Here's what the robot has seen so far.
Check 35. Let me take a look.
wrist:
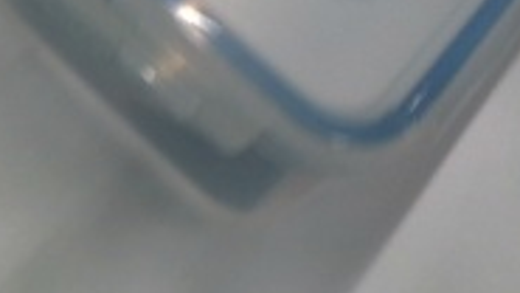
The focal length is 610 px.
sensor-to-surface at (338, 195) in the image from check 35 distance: 17.9 cm
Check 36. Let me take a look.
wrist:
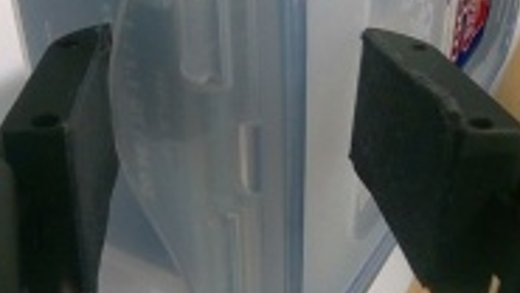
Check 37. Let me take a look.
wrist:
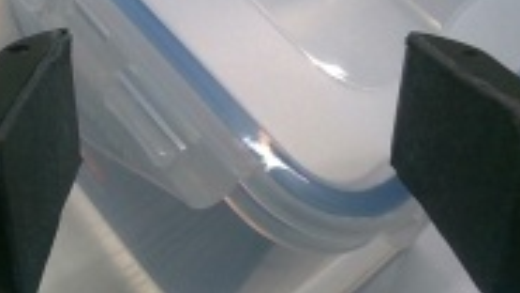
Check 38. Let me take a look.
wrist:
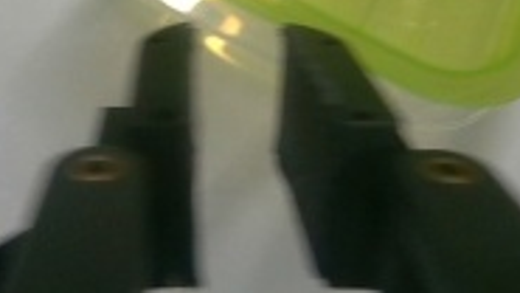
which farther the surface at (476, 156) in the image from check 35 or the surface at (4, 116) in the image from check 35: The surface at (476, 156) in the image from check 35
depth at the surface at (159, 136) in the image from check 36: 12.2 cm
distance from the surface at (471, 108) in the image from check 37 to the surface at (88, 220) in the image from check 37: 30.7 cm
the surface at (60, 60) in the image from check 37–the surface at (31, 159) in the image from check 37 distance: 2.2 cm
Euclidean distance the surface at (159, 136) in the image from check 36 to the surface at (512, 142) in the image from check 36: 6.6 cm
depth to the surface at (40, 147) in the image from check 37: 8.8 cm
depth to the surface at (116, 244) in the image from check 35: 15.4 cm
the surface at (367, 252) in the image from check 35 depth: 17.5 cm
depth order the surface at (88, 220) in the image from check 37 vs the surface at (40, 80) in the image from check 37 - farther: The surface at (88, 220) in the image from check 37
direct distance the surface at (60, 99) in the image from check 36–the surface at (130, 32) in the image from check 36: 3.3 cm
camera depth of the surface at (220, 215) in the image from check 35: 16.6 cm
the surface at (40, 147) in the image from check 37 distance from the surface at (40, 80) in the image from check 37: 1.0 cm
